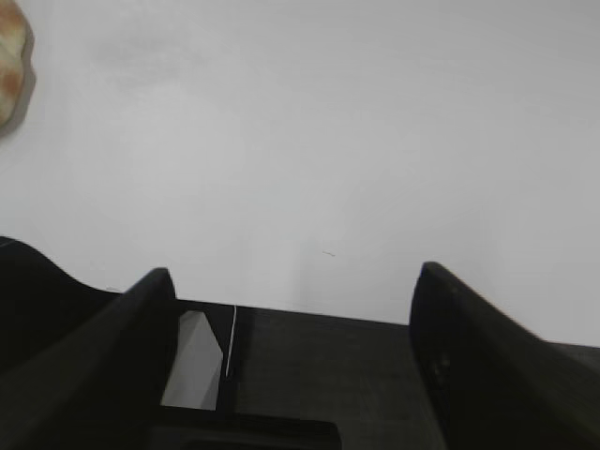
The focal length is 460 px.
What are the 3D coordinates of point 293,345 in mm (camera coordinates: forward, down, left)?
(989, 295, 18)

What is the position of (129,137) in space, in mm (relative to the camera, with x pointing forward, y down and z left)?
(280, -43, 104)

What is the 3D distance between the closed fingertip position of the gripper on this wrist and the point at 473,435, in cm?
5.1

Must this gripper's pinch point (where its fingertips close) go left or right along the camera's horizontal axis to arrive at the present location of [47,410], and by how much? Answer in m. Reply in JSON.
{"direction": "left", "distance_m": 0.034}

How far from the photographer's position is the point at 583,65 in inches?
10.72

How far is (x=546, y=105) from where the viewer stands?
0.273 meters

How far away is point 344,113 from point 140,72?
125 mm

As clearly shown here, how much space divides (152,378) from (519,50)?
268 mm

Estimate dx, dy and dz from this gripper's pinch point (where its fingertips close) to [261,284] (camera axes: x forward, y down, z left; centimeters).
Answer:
(15.7, 2.1, 2.4)

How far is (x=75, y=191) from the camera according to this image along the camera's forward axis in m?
0.281

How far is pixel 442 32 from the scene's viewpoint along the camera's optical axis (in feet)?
0.898

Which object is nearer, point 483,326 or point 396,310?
point 483,326

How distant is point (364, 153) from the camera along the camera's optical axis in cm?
27.6

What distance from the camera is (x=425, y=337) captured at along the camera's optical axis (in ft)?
0.366

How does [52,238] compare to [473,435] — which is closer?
[473,435]

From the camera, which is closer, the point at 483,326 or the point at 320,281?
the point at 483,326

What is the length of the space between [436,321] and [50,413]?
0.076 metres

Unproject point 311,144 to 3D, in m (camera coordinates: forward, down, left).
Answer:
(0.277, -0.038, -0.006)

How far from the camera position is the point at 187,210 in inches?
10.98

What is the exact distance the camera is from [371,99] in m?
0.276

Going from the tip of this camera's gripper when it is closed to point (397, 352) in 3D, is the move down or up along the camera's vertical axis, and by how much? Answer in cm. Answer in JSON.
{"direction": "down", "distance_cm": 28.5}

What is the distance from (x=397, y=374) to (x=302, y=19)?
2.880 feet

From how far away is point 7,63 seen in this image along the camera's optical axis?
0.863 feet

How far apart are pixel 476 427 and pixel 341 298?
0.628ft

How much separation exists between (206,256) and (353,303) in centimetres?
9.3
